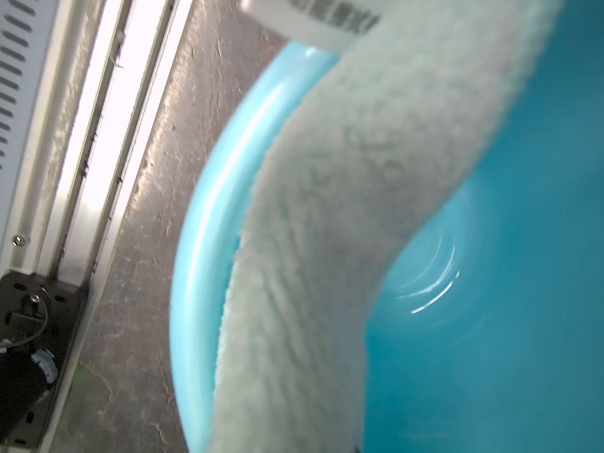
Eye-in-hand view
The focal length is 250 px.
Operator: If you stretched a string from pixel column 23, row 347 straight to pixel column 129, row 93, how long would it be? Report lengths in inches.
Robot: 11 in
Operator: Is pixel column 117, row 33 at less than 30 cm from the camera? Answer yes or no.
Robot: yes
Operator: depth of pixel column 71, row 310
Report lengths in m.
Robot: 0.25 m
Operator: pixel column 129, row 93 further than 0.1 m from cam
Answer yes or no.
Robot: yes
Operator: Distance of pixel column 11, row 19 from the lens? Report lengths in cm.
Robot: 19 cm
